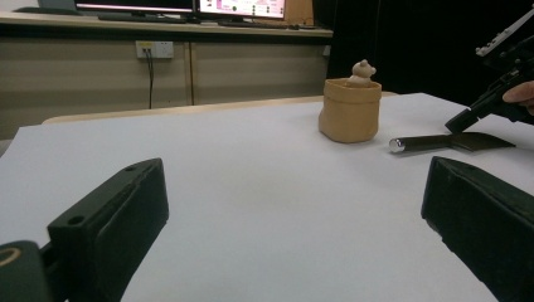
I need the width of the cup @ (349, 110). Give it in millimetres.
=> That'd be about 77 millimetres.
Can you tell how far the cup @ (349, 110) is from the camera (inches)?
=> Approximately 14.0 inches.
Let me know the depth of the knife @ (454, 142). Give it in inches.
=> Approximately 15.2 inches.
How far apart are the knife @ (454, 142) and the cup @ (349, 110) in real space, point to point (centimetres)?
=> Approximately 16.7 centimetres.
